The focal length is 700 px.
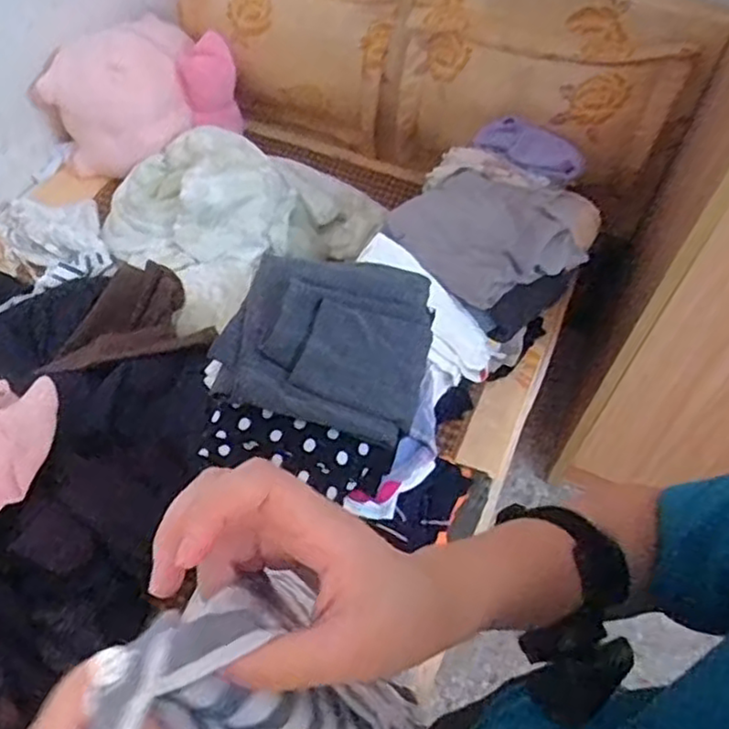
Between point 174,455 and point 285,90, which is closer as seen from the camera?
point 174,455

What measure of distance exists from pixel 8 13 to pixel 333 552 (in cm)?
152.3

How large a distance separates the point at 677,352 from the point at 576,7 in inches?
25.61

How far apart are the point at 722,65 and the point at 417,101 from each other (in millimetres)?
577

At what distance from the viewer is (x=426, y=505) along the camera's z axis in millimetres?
1001

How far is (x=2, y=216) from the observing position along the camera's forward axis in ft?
4.661

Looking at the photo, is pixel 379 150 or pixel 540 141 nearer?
pixel 540 141

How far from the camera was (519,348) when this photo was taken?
4.173ft

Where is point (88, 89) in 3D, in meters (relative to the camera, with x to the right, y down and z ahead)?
(-0.611, -0.608, 1.493)

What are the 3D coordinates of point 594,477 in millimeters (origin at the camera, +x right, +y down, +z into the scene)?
(459, 227, 1431)

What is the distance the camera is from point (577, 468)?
147.0 centimetres

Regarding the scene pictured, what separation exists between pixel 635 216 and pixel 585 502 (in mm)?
632

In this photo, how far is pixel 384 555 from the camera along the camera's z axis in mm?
278

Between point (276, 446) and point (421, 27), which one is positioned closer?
point (276, 446)

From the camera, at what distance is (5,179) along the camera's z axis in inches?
56.60

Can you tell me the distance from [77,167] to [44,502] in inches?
36.26

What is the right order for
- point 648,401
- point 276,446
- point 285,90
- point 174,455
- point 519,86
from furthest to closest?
point 285,90
point 519,86
point 648,401
point 174,455
point 276,446

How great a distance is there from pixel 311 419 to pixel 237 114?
95.2 centimetres

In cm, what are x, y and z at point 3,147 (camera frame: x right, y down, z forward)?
(-76.2, -45.6, 141.7)

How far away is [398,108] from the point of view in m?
1.538

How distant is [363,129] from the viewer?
1.614m

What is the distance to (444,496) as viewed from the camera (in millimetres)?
1011

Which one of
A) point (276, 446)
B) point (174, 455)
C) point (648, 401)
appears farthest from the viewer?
point (648, 401)
